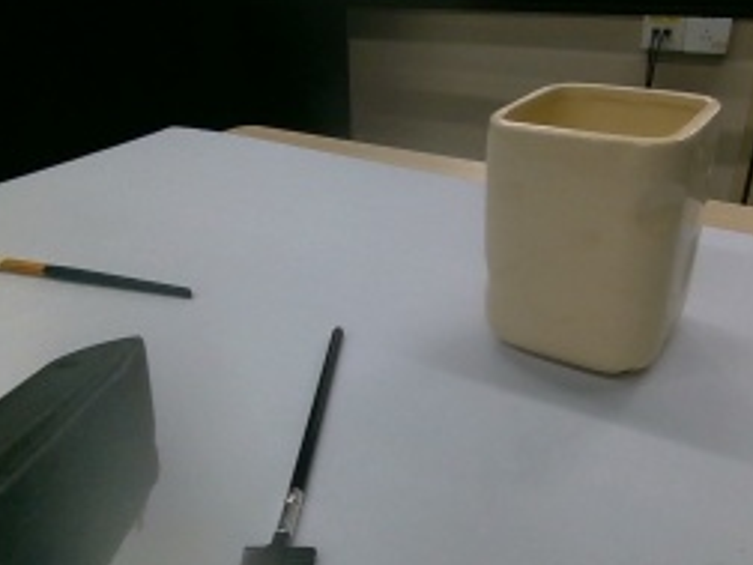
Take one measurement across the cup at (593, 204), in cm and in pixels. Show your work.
Real span ≈ 13.2 cm
Opposite edges: (576, 363), (607, 87)
Span in the image = √((607 - 576)² + (363 - 87)²) = 278 px
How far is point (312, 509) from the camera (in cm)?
23.6
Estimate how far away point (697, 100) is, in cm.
28.2
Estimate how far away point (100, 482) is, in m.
0.074
